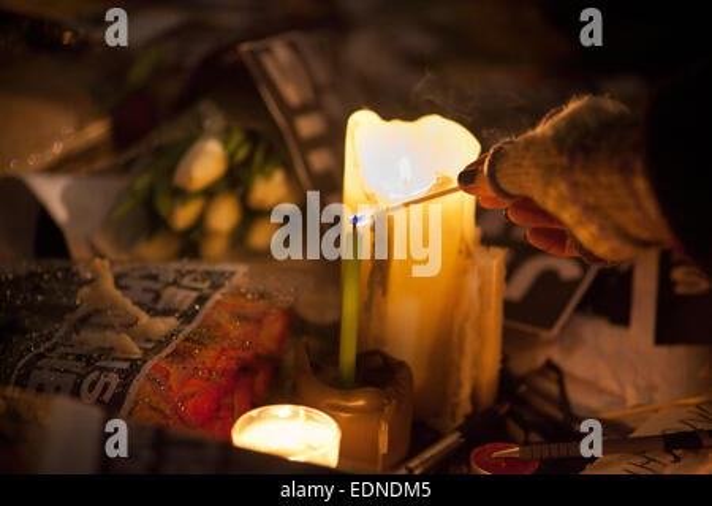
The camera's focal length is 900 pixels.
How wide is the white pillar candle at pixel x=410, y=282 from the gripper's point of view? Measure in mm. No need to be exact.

Around 57 mm across.

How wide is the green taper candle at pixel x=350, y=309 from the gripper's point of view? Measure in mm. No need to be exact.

Around 7 mm across.

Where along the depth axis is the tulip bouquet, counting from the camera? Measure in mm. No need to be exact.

Somewhere near 556 mm.

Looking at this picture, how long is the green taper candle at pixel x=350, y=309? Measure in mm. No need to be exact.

close to 72 mm

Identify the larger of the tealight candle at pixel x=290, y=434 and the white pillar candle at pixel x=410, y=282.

That's the white pillar candle.

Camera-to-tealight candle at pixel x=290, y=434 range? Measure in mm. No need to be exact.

The depth is 377 mm.

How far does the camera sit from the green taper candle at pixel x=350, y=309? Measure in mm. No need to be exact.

I'd say 388 mm.

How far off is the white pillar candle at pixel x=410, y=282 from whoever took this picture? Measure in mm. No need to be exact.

Roughly 429 mm from the viewpoint.

